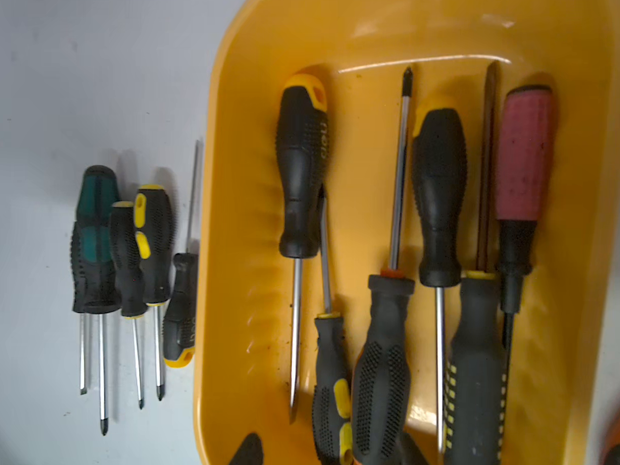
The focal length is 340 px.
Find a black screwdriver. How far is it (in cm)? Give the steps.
Position in the image: (438, 141)
Endpoints: (439, 96), (439, 454)
Apparent size = 454 − 96 = 358 px
Actual size ≈ 17.1 cm
Depth = focal length × actual size ÷ apparent size = 340 × 17.1 ÷ 358 = 16.2 cm
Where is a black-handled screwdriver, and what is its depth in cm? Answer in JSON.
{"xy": [333, 398], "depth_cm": 18.8}
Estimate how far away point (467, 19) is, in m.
0.157
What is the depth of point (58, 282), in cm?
32.0
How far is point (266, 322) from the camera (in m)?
0.213
